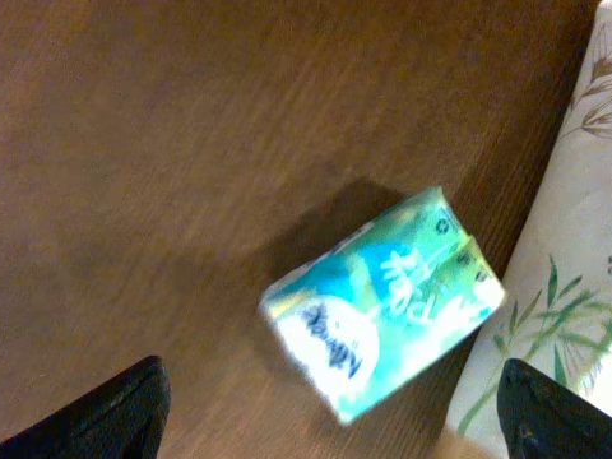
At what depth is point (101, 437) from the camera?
2.80 inches

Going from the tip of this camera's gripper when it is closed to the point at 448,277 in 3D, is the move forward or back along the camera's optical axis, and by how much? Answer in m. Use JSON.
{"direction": "forward", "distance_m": 0.047}

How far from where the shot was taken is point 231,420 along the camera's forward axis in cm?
17.6

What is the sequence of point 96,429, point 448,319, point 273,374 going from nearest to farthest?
point 96,429
point 448,319
point 273,374

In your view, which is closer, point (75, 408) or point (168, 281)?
point (75, 408)

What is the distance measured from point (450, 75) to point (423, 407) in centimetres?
14.9

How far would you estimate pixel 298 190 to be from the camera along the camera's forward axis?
0.604 feet

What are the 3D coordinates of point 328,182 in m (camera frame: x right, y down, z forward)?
(0.010, -0.021, 0.184)

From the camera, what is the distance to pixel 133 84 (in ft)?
0.624

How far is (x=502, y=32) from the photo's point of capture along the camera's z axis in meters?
0.188

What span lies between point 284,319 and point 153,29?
145 mm

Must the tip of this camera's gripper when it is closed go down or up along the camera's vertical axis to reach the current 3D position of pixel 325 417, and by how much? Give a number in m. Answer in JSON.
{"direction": "down", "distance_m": 0.045}

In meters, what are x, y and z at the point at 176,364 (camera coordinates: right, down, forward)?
(-0.055, 0.057, 0.179)

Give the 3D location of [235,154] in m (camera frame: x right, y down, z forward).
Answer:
(-0.031, -0.033, 0.186)

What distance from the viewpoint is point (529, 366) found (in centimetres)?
8.4

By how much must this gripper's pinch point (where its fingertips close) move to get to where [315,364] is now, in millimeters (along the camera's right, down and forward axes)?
(-2, 11, 47)

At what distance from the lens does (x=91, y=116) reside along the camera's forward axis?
189 mm

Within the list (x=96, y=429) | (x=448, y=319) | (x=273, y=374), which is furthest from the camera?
(x=273, y=374)

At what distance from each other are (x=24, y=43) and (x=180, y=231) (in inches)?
4.38

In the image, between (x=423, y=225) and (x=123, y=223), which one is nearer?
(x=423, y=225)

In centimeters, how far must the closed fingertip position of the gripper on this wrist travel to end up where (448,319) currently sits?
6.3

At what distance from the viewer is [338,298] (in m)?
0.141

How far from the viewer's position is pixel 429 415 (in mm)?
174

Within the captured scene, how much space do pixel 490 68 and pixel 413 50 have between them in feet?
0.121

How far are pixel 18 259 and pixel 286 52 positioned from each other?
0.148 meters

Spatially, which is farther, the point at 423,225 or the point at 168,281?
the point at 168,281

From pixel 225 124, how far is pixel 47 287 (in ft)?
0.339
